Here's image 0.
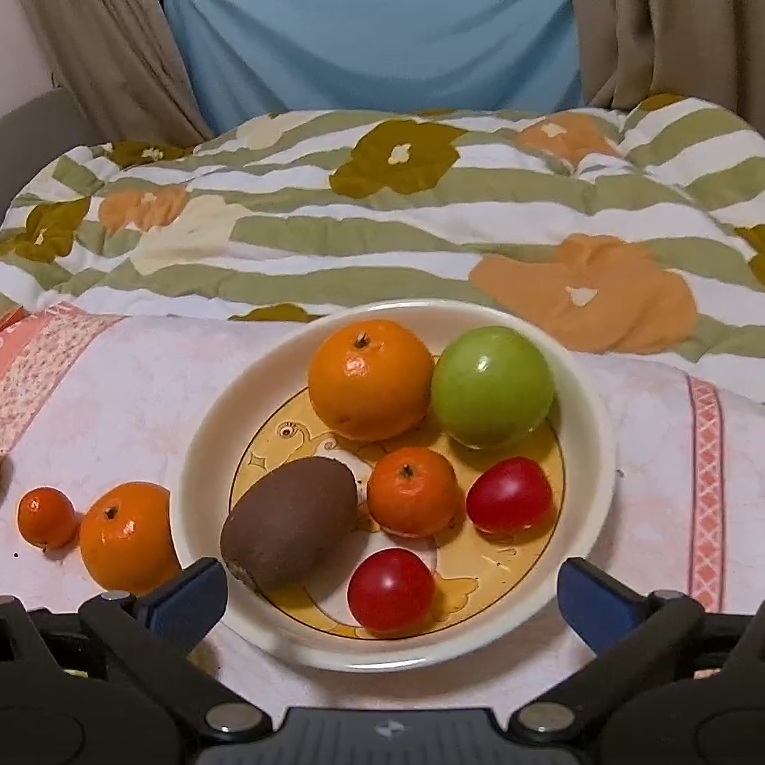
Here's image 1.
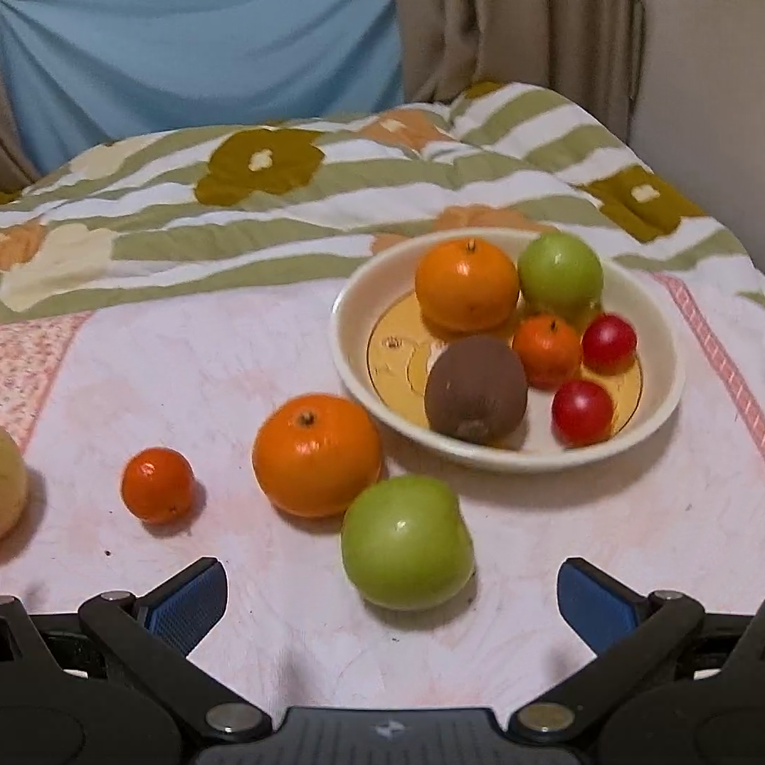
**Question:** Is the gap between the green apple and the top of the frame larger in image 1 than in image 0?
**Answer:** yes

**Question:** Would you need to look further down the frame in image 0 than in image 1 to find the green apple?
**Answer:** no

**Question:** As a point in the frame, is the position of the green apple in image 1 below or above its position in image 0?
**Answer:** below

